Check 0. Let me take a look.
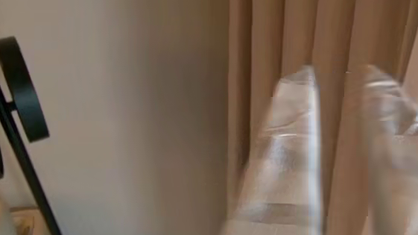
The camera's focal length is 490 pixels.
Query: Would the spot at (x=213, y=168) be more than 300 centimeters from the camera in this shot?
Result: no
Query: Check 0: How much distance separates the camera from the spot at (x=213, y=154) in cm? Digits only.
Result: 103.3
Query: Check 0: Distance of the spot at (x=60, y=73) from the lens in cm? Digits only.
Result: 88.1
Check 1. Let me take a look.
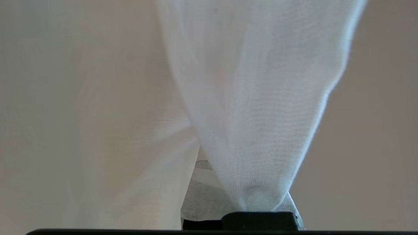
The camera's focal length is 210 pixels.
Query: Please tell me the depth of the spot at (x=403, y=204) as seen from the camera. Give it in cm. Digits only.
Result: 19.4
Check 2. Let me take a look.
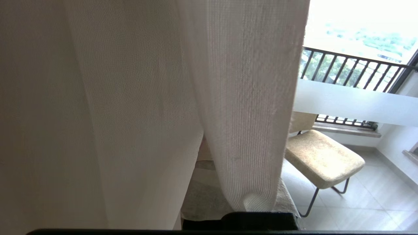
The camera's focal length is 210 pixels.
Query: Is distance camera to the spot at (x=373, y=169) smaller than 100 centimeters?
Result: no
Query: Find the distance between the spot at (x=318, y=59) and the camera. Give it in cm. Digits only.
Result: 207.8
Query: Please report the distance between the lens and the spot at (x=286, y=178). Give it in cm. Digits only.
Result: 197.5
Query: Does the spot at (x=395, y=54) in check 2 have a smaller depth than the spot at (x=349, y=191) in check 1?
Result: no
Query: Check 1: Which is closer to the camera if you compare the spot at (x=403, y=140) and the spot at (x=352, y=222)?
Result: spot at (x=403, y=140)
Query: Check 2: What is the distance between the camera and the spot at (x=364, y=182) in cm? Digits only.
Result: 218.3
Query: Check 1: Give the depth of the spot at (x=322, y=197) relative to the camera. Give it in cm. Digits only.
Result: 22.5
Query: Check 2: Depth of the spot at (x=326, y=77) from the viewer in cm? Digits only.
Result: 219.8
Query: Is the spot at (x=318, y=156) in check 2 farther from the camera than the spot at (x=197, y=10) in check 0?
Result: yes
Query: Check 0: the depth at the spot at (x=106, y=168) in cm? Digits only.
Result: 101.6
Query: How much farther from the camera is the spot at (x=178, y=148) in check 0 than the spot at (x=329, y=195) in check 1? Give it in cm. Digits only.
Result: 78.8
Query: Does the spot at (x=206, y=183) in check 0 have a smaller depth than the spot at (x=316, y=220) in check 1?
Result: no
